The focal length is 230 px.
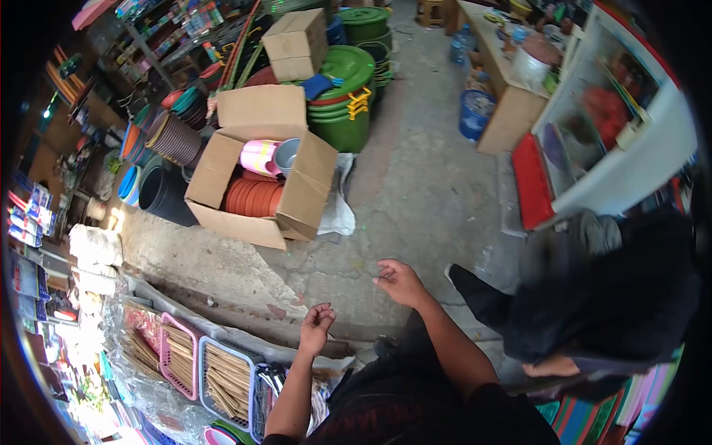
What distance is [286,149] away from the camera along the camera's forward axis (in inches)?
44.73

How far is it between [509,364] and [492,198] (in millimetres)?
1115

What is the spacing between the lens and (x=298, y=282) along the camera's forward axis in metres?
1.325

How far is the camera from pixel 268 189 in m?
1.186

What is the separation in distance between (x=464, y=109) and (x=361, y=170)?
0.857 meters

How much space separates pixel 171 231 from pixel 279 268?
114.7cm

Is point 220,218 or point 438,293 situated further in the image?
point 438,293

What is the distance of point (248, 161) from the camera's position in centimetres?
113.4

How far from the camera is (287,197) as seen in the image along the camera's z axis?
92.3 centimetres

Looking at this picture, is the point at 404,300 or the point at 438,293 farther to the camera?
the point at 438,293

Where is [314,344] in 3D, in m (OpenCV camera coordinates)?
(-0.091, 0.248, 0.424)

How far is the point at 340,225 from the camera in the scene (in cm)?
136.1

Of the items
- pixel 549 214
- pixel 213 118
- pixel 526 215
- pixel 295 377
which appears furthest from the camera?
pixel 213 118

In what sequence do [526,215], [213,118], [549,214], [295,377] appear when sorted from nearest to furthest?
[295,377] < [549,214] < [526,215] < [213,118]

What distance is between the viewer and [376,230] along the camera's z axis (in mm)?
1378

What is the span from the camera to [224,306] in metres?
1.331

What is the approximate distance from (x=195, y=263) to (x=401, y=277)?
5.490 feet

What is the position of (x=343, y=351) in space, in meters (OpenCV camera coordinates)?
(-0.079, 0.703, 1.137)

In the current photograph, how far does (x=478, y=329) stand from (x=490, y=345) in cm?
14.7

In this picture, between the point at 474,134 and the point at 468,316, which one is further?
the point at 474,134

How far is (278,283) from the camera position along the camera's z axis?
52.24 inches

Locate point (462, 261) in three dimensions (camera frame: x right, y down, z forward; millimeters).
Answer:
(625, 214, 1250)

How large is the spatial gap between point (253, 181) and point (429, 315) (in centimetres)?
120.0
